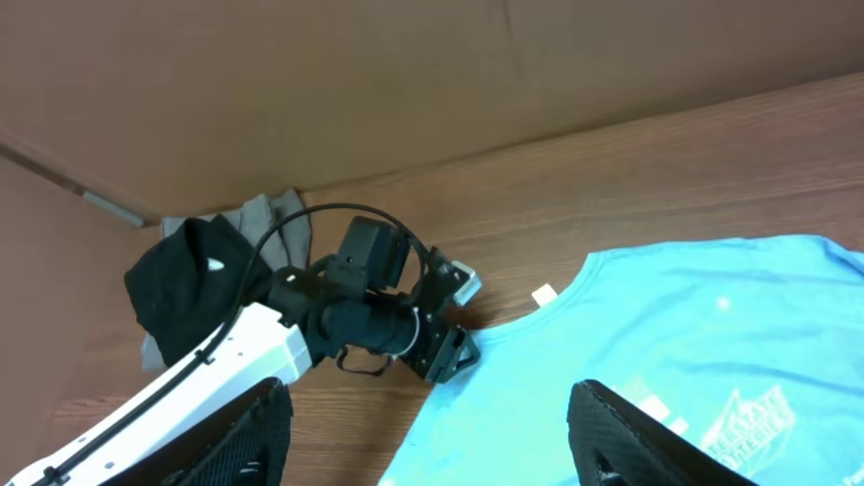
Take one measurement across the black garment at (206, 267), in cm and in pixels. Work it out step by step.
Actual span ≈ 20.2 cm
Edges: (142, 325), (242, 236)
Span in pixels = sqrt((242 - 142)^2 + (325 - 236)^2) = 134 px
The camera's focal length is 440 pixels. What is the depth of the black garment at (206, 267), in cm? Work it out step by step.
Depth = focal length * actual span / span in pixels = 440 * 20.2 / 134 = 66.3 cm
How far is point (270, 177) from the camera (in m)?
0.804
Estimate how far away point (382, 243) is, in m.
0.421
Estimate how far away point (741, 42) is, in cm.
53.9
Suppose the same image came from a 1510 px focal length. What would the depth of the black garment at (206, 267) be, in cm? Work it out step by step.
Depth = focal length * actual span / span in pixels = 1510 * 20.2 / 134 = 227.6 cm
